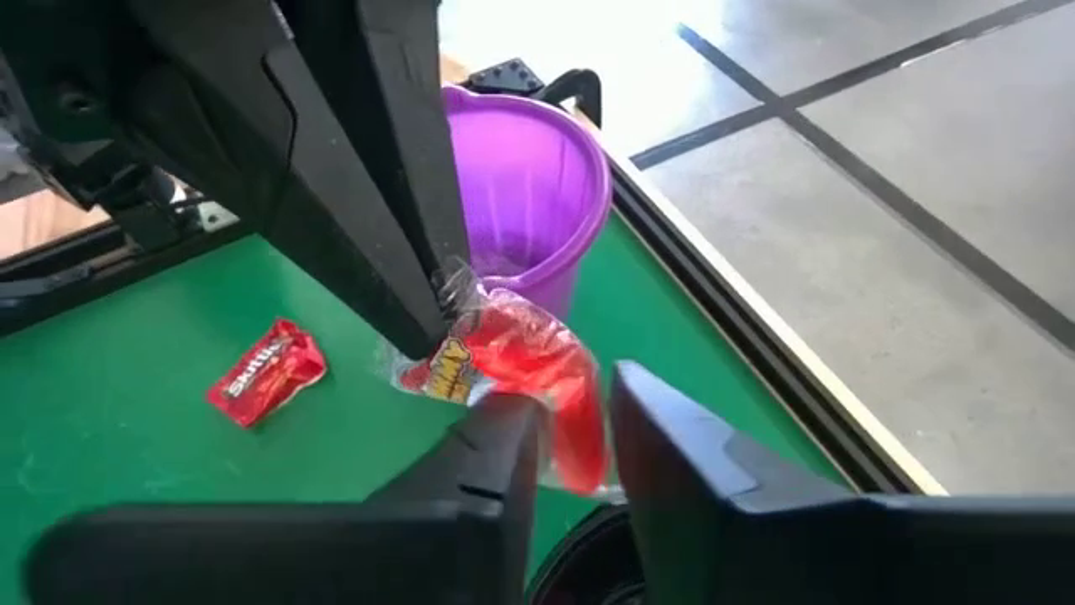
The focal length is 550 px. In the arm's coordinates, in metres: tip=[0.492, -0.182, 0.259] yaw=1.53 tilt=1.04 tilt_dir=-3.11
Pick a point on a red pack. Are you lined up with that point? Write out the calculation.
Red pack: at (281, 367)
Where the gripper would land if lowered straight down: (603, 583)
Gap right in the image ≈ -0.226 m
Gap up in the image ≈ 0.156 m
Image right, in the arm's axes = (cos(yaw), sin(yaw)) = (cos(1.53), sin(1.53)) = (0.041, 0.999)
Image up, in the arm's axes = (-sin(yaw), cos(yaw)) = (-0.999, 0.041)
Move = gap right * image right + gap up * image up = -0.226 * (0.041, 0.999) + 0.156 * (-0.999, 0.041) = (-0.165, -0.219) m
Goal = tip + move = (0.492, -0.182) + (-0.165, -0.219) = (0.327, -0.401) m
Distance to move = sqrt((-0.165)^2 + (-0.219)^2) = 0.274 m
Lined up (within 0.02 m)? 0.274 >= 0.02, so no
